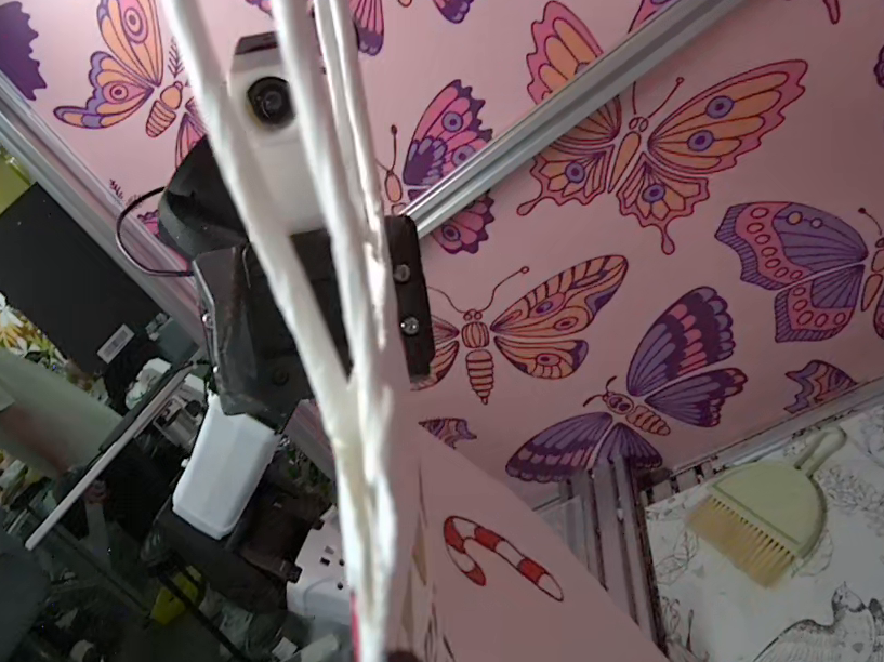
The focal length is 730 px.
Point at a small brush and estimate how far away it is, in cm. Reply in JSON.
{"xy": [755, 518], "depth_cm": 69.6}
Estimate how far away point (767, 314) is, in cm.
75.0
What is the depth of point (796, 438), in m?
0.741
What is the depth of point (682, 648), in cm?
66.0
